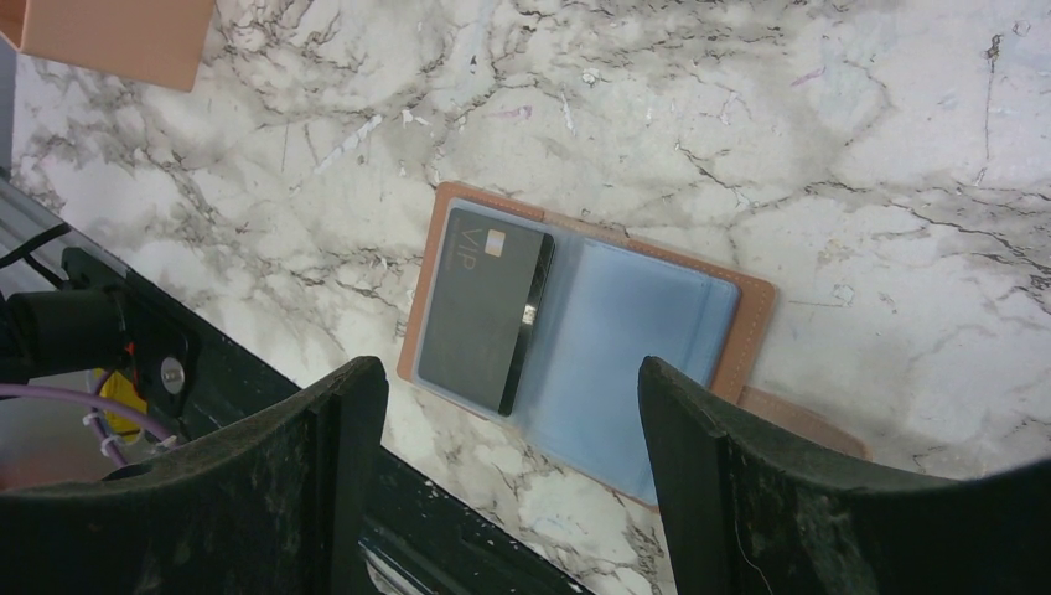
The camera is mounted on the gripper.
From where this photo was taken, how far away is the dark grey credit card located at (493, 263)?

Around 24.2 cm.

